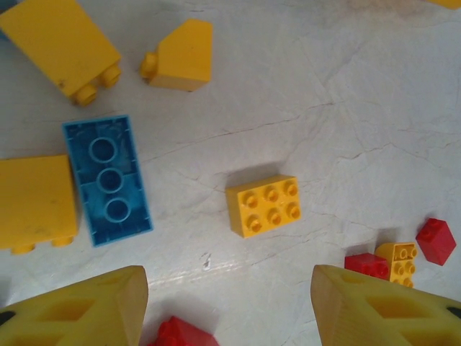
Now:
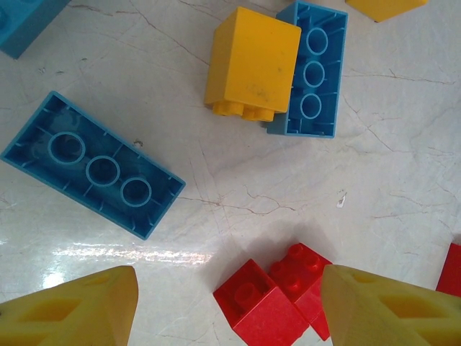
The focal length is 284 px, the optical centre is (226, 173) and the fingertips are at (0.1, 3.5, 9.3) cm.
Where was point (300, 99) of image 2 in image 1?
[103, 208]
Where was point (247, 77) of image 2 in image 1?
[16, 222]
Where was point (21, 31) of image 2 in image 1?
out of view
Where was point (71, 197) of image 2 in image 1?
out of view
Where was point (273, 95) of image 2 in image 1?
[54, 226]
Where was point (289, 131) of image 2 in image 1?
[100, 242]
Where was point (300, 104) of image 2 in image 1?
[105, 213]
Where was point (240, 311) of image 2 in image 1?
out of view
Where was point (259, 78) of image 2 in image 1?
[32, 218]
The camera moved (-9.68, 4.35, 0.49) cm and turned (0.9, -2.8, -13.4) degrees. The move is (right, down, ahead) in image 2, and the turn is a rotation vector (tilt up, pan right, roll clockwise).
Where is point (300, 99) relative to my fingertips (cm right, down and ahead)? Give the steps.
Same point in image 1: (103, 208)
Lens distortion: small
With the camera's turn undone = (103, 208) rotated by (-0.9, 2.8, 13.4) degrees = (114, 184)
Shift in x = 114 - 300 = -186 px
Pixels from centre = 114 - 226 = -112 px
Depth = (focal length * move right - pixels from centre * move ahead) / shift = (284 * (-9.68) - (-112) * 0.49) / (-186) = (-2749.12 - (-54.88)) / (-186) = -2694.24 / (-186) = 14.5 cm
Right of the camera = (x - centre x) * depth / focal length = (300 - 226) * 14.5 / 284 = 3.8 cm
Down from the camera = (y - centre y) * depth / focal length = (99 - 173) * 14.5 / 284 = -3.8 cm
From the fingertips = (right, down, depth) - fingertips = (3.8, -3.8, 14.5) - (0.1, 3.5, 9.3) = (3.7, -7.3, 5.2) cm
If I closed now, would that point be between the fingertips? no
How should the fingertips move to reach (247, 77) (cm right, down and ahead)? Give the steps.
Same point in image 1: (16, 222)
Lens distortion: small
With the camera's turn undone = (16, 222) rotated by (-0.9, 2.8, 13.4) degrees = (30, 178)
Shift in x = 30 - 247 = -217 px
Pixels from centre = 30 - 226 = -196 px
Depth = (focal length * move right - pixels from centre * move ahead) / shift = (284 * (-9.68) - (-196) * 0.49) / (-217) = (-2749.12 - (-96.04)) / (-217) = -2653.08 / (-217) = 12.2 cm
Right of the camera = (x - centre x) * depth / focal length = (247 - 226) * 12.2 / 284 = 0.9 cm
Down from the camera = (y - centre y) * depth / focal length = (77 - 173) * 12.2 / 284 = -4.1 cm
From the fingertips = (right, down, depth) - fingertips = (0.9, -4.1, 12.2) - (0.1, 3.5, 9.3) = (0.8, -7.6, 2.9) cm
If I closed now, would that point be between the fingertips? no
